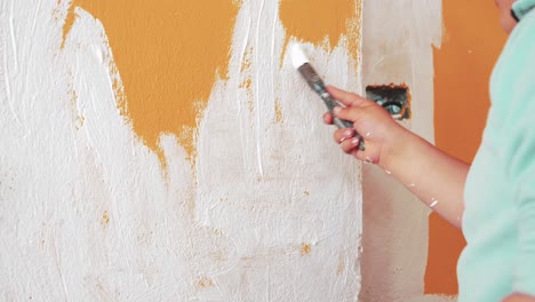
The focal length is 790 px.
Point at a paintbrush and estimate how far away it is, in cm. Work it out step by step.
Location: (320, 88)
Opposite edges: (292, 48), (362, 150)
Size in pixels = √((362 - 292)² + (150 - 48)²) = 124 px
Real size ≈ 17.2 cm
Depth = focal length × real size / size in pixels = 790 × 17.2 / 124 = 109.6 cm
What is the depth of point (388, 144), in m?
1.075
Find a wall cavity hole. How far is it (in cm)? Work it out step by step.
Location: (391, 98)
Opposite edges: (366, 86), (409, 109)
Size in pixels = √((409 - 366)² + (109 - 86)²) = 49 px
Real size ≈ 7.6 cm
Depth = focal length × real size / size in pixels = 790 × 7.6 / 49 = 122.5 cm
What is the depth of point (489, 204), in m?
0.792
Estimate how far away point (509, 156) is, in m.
0.749
